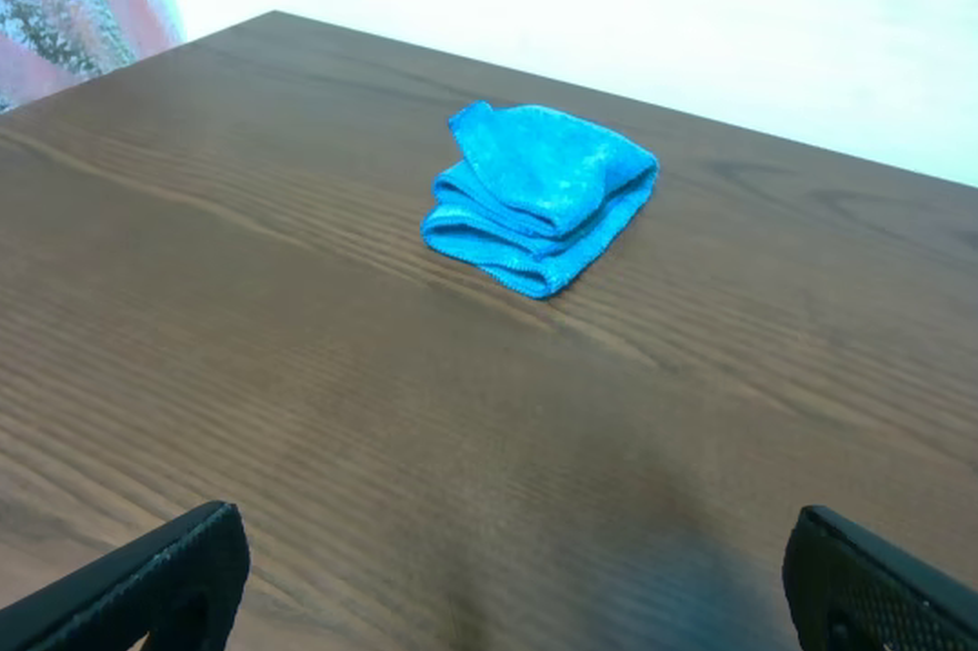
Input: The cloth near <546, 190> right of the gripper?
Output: yes
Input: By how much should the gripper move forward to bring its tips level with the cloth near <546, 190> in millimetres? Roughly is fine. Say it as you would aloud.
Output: three hundred one millimetres
